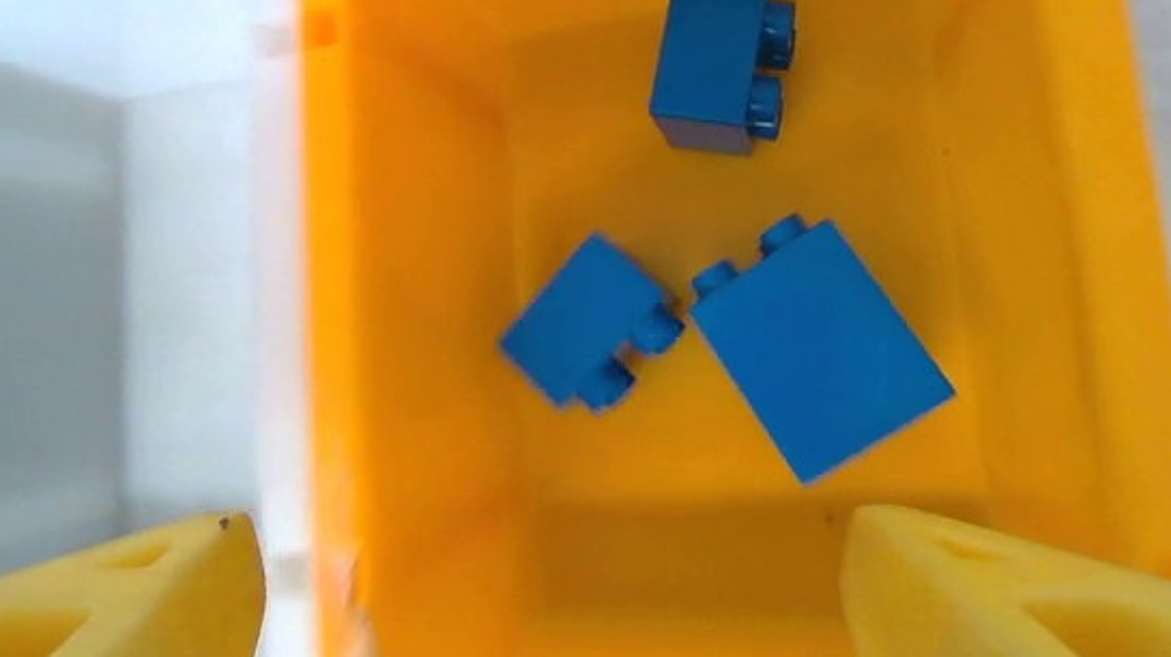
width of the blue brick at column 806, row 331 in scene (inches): 1.2
